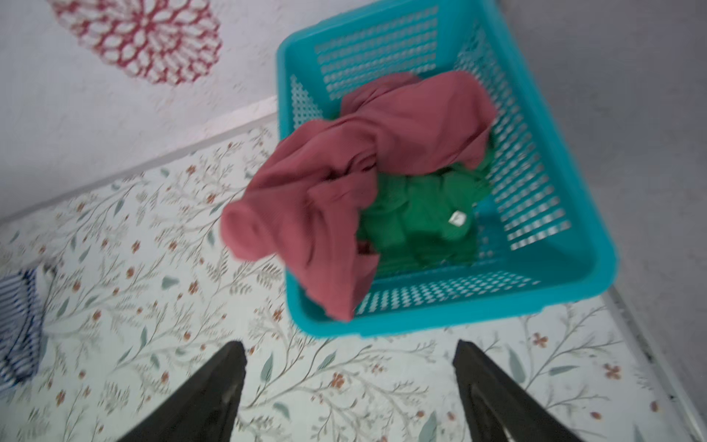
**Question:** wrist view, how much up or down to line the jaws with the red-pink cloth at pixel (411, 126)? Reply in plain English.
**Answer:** Should be 4.9 cm up.

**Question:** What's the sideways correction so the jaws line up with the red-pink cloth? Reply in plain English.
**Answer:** For the red-pink cloth: 6.6 cm to the right.

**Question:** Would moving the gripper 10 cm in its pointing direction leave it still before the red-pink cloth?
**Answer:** yes

